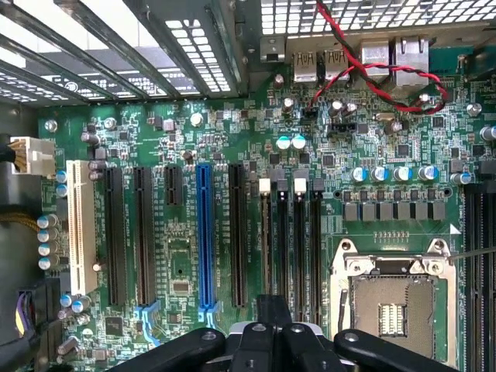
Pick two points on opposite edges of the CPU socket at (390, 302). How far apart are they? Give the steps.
Actual span ≈ 7.8 cm
Opposite edges: (329, 302), (456, 302)
Apparent span = 456 − 329 = 127 px
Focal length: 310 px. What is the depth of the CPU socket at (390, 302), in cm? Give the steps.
Distance = focal length × actual span ÷ apparent span = 310 × 7.8 ÷ 127 = 19.0 cm
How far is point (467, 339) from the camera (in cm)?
18.9
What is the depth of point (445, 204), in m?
0.187
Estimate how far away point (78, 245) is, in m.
0.192
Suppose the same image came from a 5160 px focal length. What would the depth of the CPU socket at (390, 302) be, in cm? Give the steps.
Distance = focal length × actual span ÷ apparent span = 5160 × 7.8 ÷ 127 = 316.9 cm
